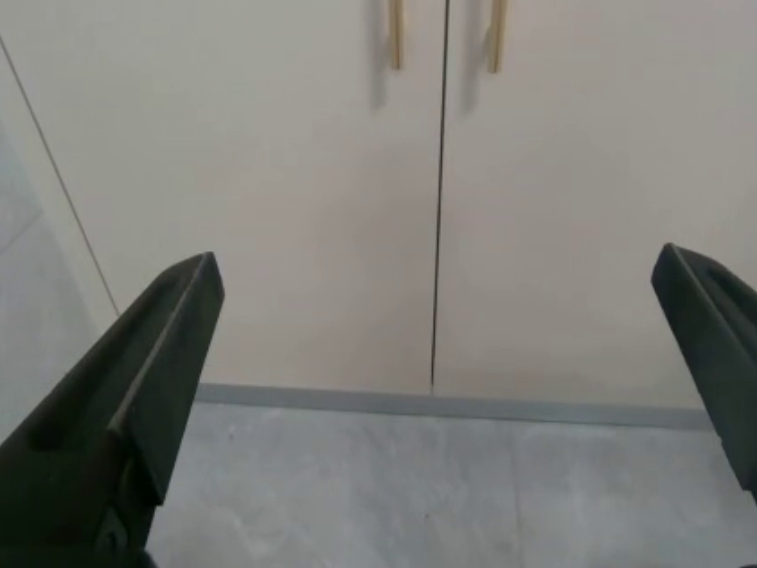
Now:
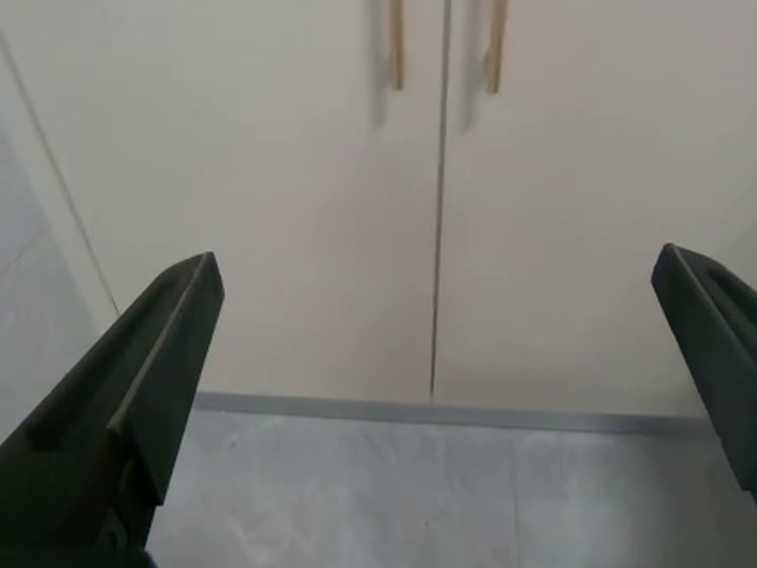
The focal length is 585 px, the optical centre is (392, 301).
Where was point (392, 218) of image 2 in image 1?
[392, 203]
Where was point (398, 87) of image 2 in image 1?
[397, 66]
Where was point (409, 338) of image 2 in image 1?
[409, 328]
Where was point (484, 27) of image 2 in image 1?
[485, 5]
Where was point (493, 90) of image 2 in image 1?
[494, 69]
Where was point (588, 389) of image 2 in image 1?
[591, 379]
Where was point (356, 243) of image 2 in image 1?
[355, 229]
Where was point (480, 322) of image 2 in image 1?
[482, 311]
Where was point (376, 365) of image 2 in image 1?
[376, 356]
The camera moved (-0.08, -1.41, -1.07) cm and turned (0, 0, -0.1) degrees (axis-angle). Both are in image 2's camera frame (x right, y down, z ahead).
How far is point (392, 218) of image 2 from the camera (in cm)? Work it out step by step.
Same point in image 1: (392, 203)
Lens distortion: small
Corrected for the turn = (392, 203) rotated by (0, 0, 0.1) degrees = (392, 203)
Parallax in y = 203 - 218 = -15 px
Pixels from centre = 203 - 301 = -98 px
Depth = (focal length × move down - pixels from centre × move ahead) / parallax = (585 × (-1.41) - (-98) × (-1.07)) / (-15) = (-824.85 - 104.86) / (-15) = -929.71 / (-15) = 62.0 cm
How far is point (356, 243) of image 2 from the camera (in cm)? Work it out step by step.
Same point in image 1: (355, 229)
Lens distortion: small
Corrected for the turn = (355, 229) rotated by (0, 0, 0.1) degrees = (355, 229)
Parallax in y = 229 - 243 = -14 px
Pixels from centre = 229 - 301 = -72 px
Depth = (focal length × move down - pixels from centre × move ahead) / parallax = (585 × (-1.41) - (-72) × (-1.07)) / (-14) = (-824.85 - 77.04) / (-14) = -901.89 / (-14) = 64.4 cm
